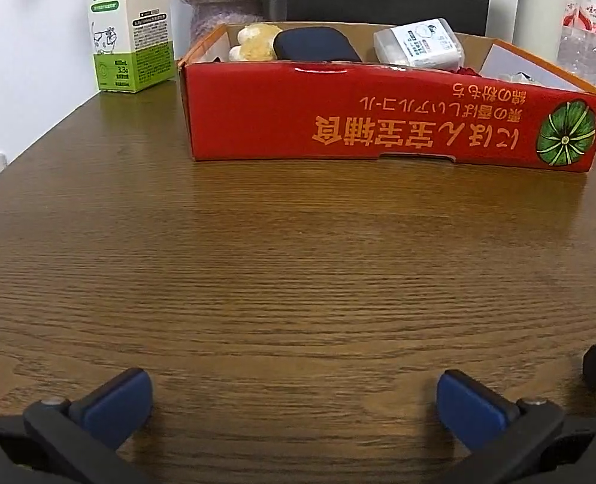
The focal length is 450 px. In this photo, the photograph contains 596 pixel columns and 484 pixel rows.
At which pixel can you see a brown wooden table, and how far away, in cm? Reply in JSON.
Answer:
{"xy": [242, 254], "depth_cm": 21.9}

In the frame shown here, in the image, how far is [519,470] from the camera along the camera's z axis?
0.067 m

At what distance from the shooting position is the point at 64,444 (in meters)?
0.071

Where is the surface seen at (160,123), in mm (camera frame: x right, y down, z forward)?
(-123, -107, 380)

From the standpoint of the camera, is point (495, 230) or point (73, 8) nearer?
point (495, 230)

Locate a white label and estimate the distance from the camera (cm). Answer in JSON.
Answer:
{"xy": [418, 42], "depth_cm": 42.1}

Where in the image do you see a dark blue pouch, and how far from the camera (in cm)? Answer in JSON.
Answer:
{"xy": [317, 45], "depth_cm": 35.4}

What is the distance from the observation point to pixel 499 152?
307mm

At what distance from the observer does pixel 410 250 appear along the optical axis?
22.4cm

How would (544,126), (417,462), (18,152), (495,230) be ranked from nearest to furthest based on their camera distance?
(417,462) → (495,230) → (544,126) → (18,152)

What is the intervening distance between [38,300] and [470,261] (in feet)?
0.711

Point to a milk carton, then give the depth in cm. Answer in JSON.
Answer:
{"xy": [128, 3], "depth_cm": 40.8}

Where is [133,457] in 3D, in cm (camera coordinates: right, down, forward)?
(-5.5, 7.1, 12.8)

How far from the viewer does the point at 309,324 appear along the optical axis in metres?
0.182

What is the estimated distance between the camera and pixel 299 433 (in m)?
0.139

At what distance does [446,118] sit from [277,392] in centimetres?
22.3

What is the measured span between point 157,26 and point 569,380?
51.0cm

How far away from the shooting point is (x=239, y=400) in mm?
150

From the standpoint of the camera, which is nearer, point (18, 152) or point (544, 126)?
point (544, 126)

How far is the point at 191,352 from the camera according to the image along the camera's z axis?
0.551 feet

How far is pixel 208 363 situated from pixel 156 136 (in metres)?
0.246
